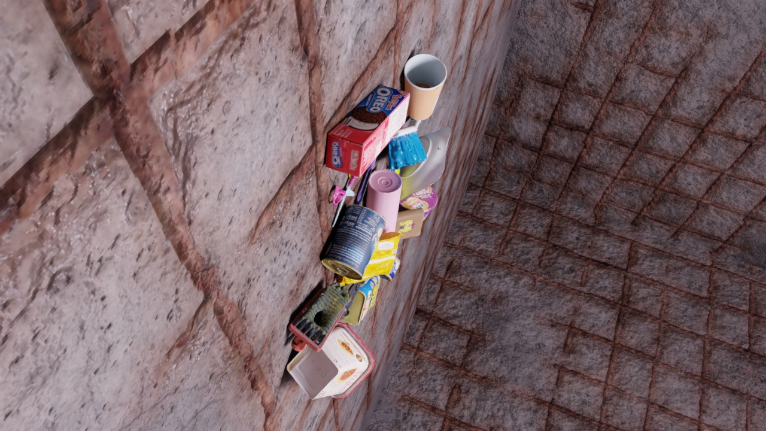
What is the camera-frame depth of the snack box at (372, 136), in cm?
82.6
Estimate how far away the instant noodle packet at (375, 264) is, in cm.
106.3
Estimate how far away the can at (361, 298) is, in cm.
121.3
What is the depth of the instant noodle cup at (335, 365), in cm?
97.9
